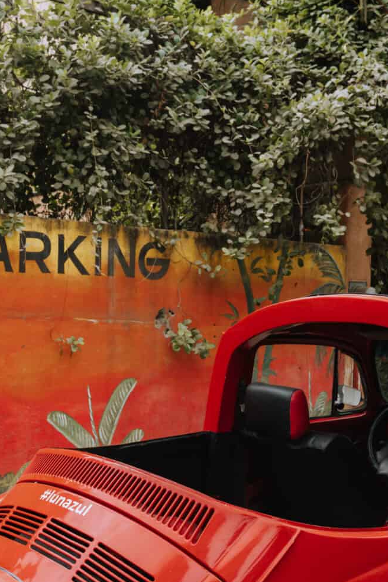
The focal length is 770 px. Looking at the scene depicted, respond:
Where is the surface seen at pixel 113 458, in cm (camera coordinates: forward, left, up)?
(257, 27, -57)

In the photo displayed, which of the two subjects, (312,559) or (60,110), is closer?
(312,559)

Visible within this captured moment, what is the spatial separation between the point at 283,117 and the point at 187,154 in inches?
31.7

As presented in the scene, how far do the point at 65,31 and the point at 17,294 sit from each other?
1871 millimetres

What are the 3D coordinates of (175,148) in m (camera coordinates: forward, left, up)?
(6.13, 0.15, 1.10)

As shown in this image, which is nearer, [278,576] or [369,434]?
[278,576]

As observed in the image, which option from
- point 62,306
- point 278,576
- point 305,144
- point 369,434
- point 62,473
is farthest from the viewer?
point 305,144

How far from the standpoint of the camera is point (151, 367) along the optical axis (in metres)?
5.69

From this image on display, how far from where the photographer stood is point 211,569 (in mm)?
1815

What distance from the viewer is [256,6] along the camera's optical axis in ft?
25.4

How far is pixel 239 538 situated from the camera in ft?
6.10

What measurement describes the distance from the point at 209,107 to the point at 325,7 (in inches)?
83.9

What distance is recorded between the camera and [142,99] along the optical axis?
231 inches

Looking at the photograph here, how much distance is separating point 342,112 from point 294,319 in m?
3.92

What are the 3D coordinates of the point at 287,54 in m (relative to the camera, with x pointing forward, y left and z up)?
(6.41, -0.74, 1.88)

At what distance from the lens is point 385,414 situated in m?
3.00

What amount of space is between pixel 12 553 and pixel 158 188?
14.3 feet

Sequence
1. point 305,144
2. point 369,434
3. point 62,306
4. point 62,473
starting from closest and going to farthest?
point 62,473, point 369,434, point 62,306, point 305,144

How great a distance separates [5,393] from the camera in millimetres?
4926

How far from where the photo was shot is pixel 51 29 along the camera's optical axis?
17.7ft

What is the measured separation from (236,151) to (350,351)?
3087 millimetres

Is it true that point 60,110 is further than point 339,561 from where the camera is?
Yes

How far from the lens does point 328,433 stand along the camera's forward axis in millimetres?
2975
